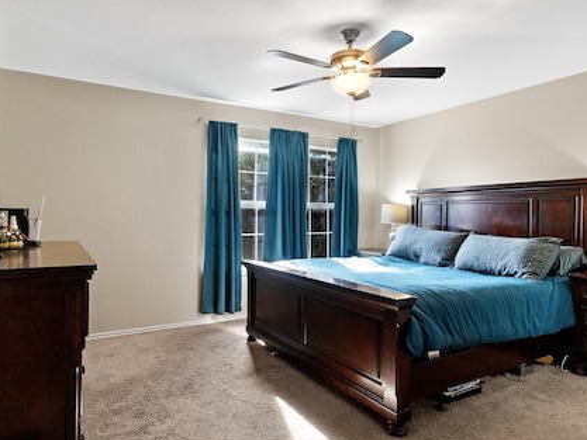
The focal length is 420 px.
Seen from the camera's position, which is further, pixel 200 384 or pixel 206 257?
pixel 206 257

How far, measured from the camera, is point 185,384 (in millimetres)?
3043

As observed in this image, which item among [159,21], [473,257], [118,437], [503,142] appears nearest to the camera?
[118,437]

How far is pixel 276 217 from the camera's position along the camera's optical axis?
508 cm

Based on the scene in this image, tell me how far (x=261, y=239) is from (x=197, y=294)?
3.29 feet

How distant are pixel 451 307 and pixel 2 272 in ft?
7.37

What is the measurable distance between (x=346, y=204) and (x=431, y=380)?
3373 millimetres

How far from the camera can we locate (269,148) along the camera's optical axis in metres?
5.06

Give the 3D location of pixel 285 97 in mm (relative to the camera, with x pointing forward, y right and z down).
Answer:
(4561, -83, -1327)

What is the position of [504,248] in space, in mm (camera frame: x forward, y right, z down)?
(3473, 1789, 238)

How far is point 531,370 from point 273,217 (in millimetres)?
3069

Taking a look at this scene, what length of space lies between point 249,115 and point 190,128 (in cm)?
73

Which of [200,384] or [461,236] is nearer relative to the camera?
[200,384]

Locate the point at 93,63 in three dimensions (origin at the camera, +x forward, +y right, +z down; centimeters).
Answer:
(369, -170, -134)

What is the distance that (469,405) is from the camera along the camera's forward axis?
8.59 feet

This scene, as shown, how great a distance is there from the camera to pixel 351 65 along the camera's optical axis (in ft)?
9.27

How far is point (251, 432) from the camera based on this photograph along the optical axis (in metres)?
2.35

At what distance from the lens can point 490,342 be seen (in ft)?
8.86

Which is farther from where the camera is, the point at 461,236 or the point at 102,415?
the point at 461,236

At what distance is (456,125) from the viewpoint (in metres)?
4.82

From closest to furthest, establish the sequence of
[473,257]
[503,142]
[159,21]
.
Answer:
[159,21] → [473,257] → [503,142]

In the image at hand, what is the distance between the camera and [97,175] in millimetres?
4211

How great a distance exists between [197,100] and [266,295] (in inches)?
92.3
